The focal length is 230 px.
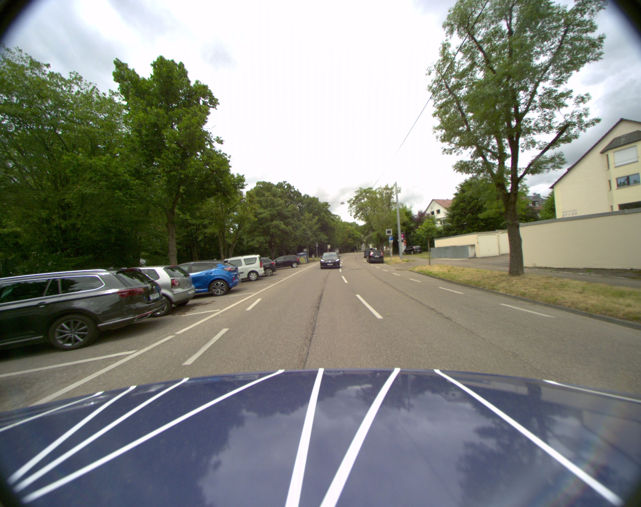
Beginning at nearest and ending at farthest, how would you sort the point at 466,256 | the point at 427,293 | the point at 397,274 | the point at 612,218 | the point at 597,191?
the point at 427,293
the point at 612,218
the point at 397,274
the point at 466,256
the point at 597,191

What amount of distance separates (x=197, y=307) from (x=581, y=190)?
130 ft

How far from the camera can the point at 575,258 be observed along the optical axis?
10.7 m

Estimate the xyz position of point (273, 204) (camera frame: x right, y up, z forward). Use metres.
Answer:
(-6.54, 6.87, 30.23)

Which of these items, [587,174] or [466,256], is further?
[587,174]

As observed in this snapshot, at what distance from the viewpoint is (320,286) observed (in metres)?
11.0

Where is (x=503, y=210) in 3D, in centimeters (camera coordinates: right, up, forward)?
(738, 185, 916)

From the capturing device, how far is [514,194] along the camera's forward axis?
8.01m

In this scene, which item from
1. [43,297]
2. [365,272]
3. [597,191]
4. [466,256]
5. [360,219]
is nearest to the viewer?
[43,297]

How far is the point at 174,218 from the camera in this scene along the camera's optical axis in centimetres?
1380

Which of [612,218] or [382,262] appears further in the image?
[382,262]

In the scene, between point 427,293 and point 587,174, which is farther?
point 587,174

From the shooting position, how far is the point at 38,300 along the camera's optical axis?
13.2 feet

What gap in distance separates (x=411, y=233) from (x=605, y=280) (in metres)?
36.7

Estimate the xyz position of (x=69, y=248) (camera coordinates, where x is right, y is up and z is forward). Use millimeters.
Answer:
(-14209, 433, 12689)

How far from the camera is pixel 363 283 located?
38.3 ft

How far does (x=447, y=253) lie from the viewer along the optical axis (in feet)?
76.9

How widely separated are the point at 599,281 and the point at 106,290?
14782mm

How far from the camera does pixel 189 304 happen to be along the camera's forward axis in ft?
24.2

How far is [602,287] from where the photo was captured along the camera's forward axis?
6.89 metres

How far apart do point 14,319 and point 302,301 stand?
610 centimetres

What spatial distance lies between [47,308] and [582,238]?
18.2m

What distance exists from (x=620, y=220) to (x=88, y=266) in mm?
26537
